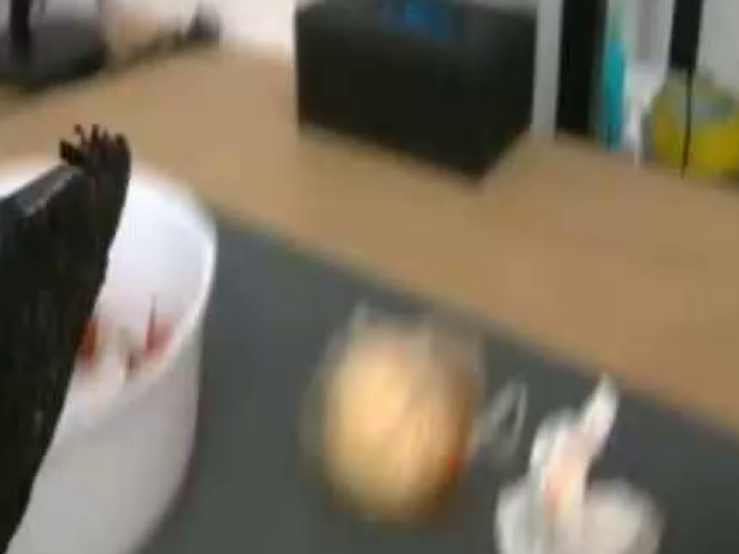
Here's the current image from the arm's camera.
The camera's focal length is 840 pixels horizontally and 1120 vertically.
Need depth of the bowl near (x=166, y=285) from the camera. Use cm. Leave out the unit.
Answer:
51.7
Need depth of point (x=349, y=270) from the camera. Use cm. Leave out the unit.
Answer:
64.0
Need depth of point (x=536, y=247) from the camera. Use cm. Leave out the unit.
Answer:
66.1
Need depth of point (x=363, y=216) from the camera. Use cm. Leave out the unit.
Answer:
69.9
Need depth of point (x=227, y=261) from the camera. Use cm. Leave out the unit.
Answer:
64.4
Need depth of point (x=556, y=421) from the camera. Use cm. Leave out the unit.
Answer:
51.4
